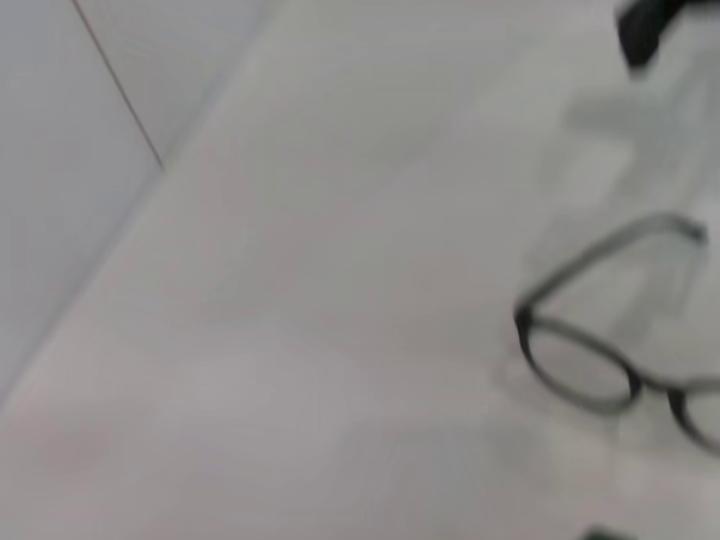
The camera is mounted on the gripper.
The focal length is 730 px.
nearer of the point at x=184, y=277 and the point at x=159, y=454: The point at x=159, y=454
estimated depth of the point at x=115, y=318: 53.6cm
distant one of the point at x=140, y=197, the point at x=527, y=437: The point at x=140, y=197
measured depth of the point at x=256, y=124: 63.7cm
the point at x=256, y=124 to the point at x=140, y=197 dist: 12.0cm
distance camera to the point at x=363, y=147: 59.3cm
